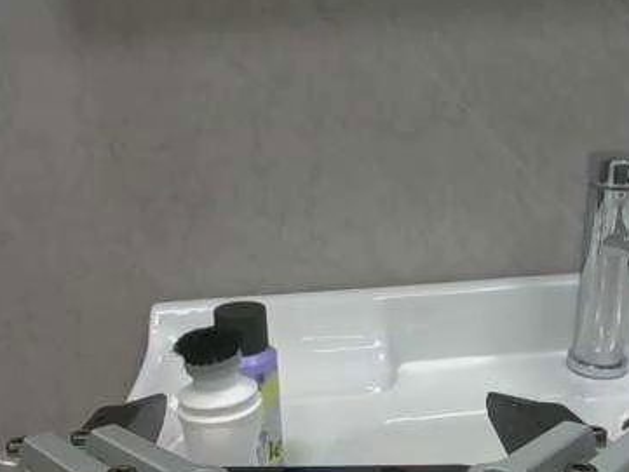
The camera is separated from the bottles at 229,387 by 0.35 m.
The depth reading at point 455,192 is 0.62 m.
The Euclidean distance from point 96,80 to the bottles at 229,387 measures 0.35 m.
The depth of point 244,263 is 0.62 m.
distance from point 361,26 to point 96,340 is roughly 0.37 m
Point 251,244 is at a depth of 0.61 m.
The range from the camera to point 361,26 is 0.58 m.
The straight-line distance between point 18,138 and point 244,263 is 0.23 m.
